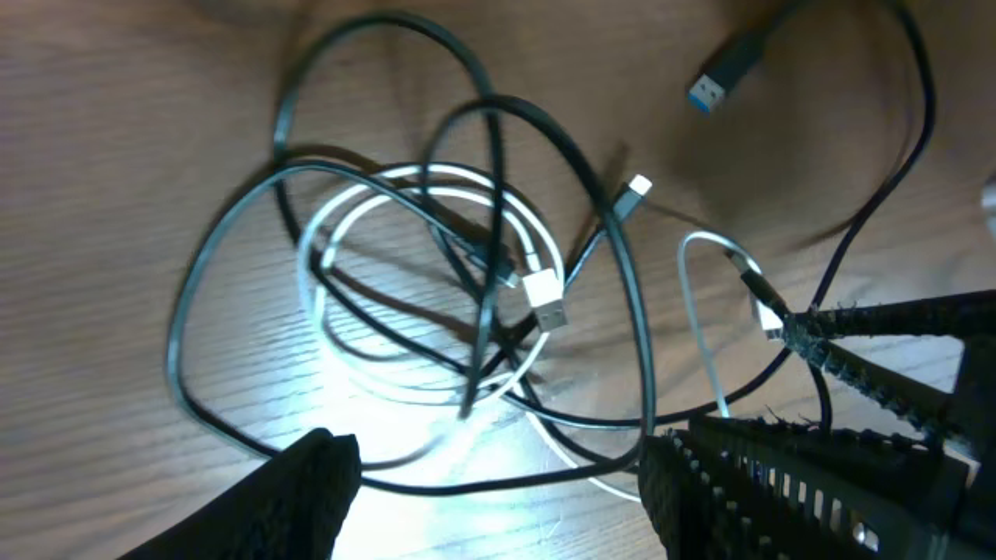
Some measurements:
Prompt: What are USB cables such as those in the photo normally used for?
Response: They are normally used to charge electronic devices or to transfer data between them.

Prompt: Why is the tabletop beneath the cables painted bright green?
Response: The surface beneath the cables is not bright green; it is brown with a wood-like grain.

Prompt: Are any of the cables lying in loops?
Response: Yes, several of the cables are lying in loops.

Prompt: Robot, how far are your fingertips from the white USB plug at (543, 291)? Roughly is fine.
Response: approx 6 in

